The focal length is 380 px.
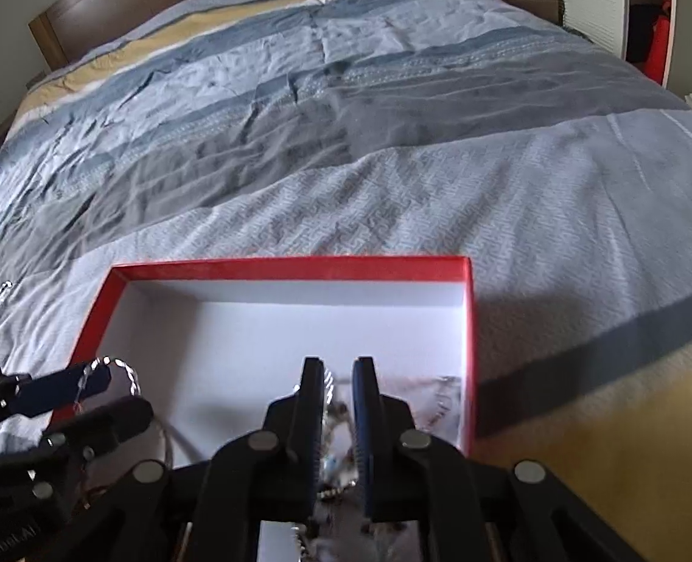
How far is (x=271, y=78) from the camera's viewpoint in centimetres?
45.4

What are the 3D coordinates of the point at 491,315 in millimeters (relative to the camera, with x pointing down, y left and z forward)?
(16, -69, 167)

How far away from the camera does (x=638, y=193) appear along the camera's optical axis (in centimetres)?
18.6

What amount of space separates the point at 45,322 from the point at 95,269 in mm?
72

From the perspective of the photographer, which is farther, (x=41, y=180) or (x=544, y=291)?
(x=41, y=180)

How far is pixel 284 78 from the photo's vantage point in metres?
0.439

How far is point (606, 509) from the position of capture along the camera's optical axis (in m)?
0.098

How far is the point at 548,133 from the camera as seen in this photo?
9.63 inches

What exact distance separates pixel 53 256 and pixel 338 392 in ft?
1.172

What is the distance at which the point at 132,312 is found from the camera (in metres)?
0.213

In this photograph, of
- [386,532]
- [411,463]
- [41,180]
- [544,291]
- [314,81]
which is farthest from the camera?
[41,180]

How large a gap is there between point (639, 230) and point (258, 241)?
0.781ft

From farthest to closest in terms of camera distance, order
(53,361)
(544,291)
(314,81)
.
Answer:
(314,81) > (53,361) > (544,291)

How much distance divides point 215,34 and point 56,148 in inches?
20.77

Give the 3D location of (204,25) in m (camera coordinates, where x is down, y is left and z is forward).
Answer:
(-0.817, 0.453, 0.932)

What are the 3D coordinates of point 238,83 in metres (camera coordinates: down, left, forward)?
(-0.287, 0.156, 0.475)

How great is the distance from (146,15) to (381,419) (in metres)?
1.857

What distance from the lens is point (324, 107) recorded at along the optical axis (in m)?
0.346

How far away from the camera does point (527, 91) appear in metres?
0.292

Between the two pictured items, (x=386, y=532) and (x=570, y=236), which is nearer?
(x=386, y=532)

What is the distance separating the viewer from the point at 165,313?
0.215 m

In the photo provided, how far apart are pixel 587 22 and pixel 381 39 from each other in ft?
3.778

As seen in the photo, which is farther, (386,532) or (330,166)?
(330,166)
